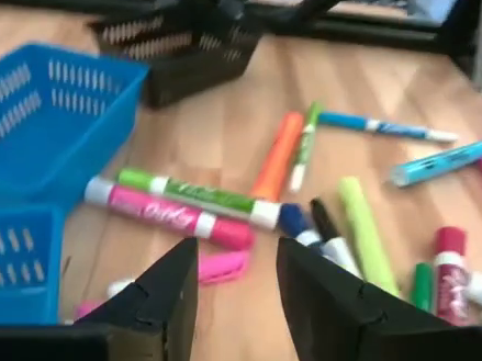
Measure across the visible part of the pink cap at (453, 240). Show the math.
Physical size ≈ 1.9 cm
Edges: (436, 240), (464, 240)
Size in pixels = 464 − 436 = 28 px
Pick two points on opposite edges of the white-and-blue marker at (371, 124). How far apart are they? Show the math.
Physical size ≈ 13.7 cm
Edges: (318, 116), (456, 139)
Size in pixels = √((456 − 318)² + (139 − 116)²) = 140 px
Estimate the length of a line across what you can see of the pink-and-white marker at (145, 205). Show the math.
Physical size ≈ 12.0 cm
Edges: (87, 187), (251, 240)
Size in pixels = √((251 − 87)² + (240 − 187)²) = 172 px
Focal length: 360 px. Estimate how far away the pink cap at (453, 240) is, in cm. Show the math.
Depth = focal length × physical size ÷ size in pixels = 360 × 1.9 ÷ 28 = 24.4 cm
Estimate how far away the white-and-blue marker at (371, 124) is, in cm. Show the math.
Depth = focal length × physical size ÷ size in pixels = 360 × 13.7 ÷ 140 = 35.2 cm
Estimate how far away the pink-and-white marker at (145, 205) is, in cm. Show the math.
Depth = focal length × physical size ÷ size in pixels = 360 × 12.0 ÷ 172 = 25.1 cm
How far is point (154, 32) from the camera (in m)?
0.402
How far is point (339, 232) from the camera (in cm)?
24.9
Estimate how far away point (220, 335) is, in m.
0.200
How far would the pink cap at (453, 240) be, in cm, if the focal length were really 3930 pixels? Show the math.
Depth = focal length × physical size ÷ size in pixels = 3930 × 1.9 ÷ 28 = 266.7 cm
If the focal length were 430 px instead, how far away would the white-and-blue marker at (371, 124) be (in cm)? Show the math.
Depth = focal length × physical size ÷ size in pixels = 430 × 13.7 ÷ 140 = 42.1 cm
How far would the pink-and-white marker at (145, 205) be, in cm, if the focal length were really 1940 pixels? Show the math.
Depth = focal length × physical size ÷ size in pixels = 1940 × 12.0 ÷ 172 = 135.3 cm
